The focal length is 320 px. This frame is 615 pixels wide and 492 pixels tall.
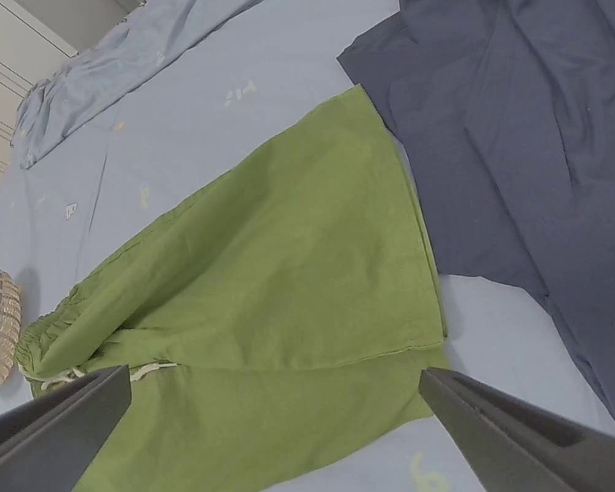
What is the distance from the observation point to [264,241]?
28.7 cm

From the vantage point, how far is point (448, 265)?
8.81 inches

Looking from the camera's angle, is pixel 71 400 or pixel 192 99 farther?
pixel 192 99

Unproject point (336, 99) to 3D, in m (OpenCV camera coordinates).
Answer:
(0.031, -0.145, 0.300)

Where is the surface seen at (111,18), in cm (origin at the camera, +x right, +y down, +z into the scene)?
(-89.6, -105.4, 109.0)

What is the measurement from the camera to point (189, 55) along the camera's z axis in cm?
51.0

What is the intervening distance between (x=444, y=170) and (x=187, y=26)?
0.559 metres

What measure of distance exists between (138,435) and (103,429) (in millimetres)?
280

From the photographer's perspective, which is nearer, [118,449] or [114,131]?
[118,449]

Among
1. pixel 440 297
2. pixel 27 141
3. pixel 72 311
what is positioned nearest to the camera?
pixel 440 297

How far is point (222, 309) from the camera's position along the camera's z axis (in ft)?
0.892

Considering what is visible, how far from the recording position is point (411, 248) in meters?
0.236

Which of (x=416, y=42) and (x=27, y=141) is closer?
(x=416, y=42)

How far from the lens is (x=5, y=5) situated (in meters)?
0.639

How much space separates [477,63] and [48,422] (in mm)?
359

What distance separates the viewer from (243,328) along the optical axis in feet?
0.851

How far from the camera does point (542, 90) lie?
8.85 inches

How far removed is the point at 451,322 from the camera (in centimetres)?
21.6

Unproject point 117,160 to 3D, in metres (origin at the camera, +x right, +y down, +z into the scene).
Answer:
(-0.332, -0.147, 0.485)

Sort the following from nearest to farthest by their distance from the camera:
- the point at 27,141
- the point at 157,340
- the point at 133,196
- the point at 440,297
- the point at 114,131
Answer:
the point at 440,297
the point at 157,340
the point at 133,196
the point at 114,131
the point at 27,141

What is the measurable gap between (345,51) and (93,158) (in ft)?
1.714

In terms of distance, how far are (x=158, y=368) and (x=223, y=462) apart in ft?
0.373

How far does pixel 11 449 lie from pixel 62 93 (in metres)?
1.052
